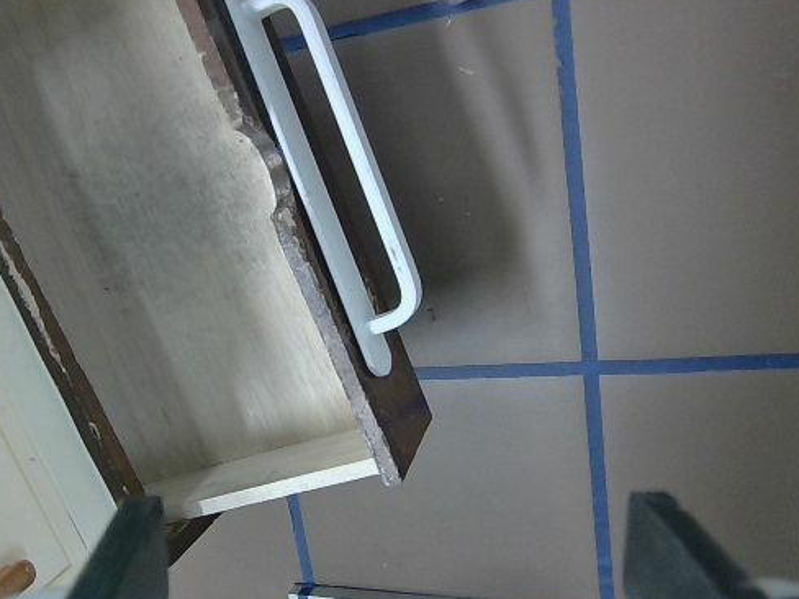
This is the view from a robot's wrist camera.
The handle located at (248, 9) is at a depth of 34.3 cm.
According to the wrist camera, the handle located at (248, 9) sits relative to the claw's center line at 13.7 cm up.
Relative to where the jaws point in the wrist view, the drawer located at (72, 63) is 12.3 cm up.
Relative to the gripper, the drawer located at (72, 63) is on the left.
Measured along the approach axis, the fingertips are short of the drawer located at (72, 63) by 28.5 cm.
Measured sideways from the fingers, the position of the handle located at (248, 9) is 5.7 cm left.
